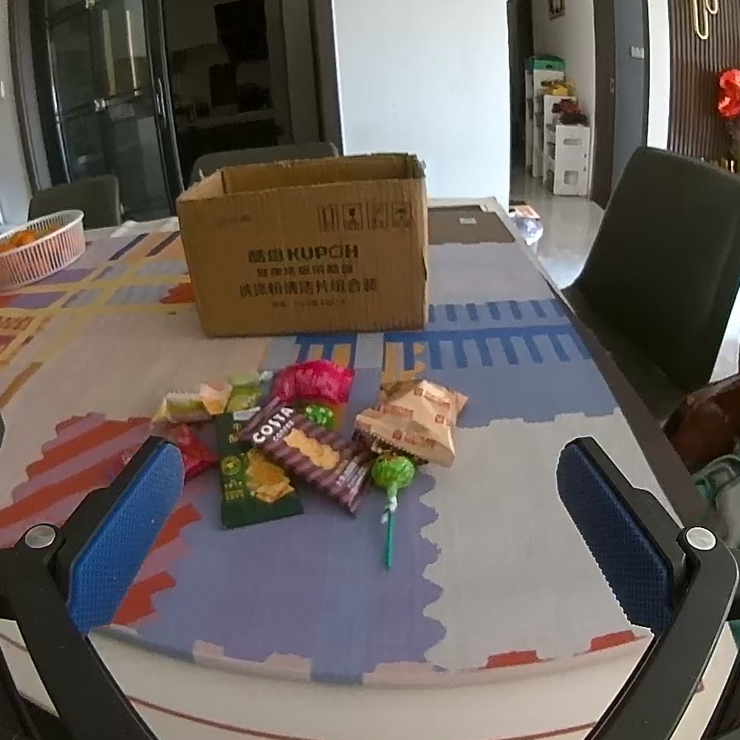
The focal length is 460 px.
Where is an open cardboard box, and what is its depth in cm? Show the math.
Location: (309, 254)
Edge pixels: (184, 255), (428, 239)
Apparent span = √((428 − 184)² + (255 − 239)²) = 245 px
Real span ≈ 22.9 cm
Depth = focal length × real span / apparent span = 460 × 22.9 / 245 = 43.0 cm
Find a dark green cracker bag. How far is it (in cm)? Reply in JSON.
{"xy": [254, 479], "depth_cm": 26.9}
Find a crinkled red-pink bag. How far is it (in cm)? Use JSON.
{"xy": [313, 381], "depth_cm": 34.2}
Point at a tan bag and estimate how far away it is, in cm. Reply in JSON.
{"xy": [416, 413], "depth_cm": 29.0}
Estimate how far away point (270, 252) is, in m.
0.408
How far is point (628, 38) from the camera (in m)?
2.620
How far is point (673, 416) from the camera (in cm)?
37.6
